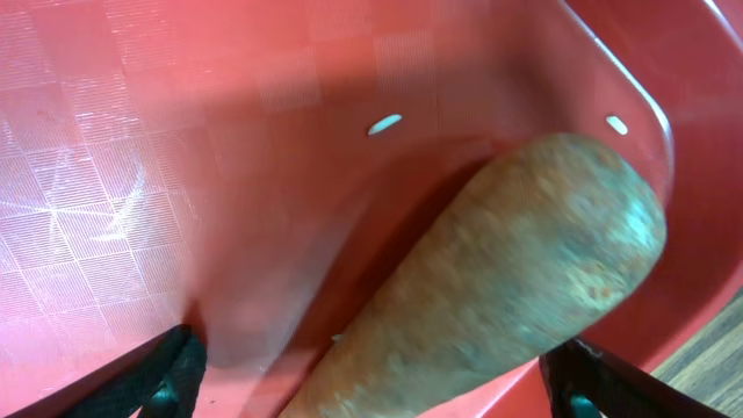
move to the orange carrot @ x=499, y=279 in tool frame (cm; positive means left and up and forward) ... (-2.5, 2.9, -1.2)
